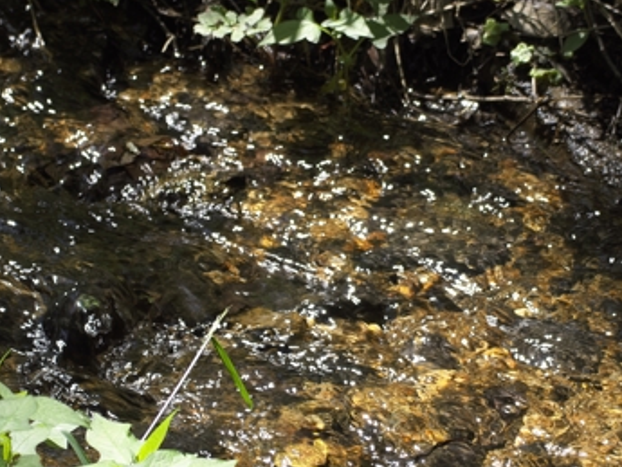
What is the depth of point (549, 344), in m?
3.061
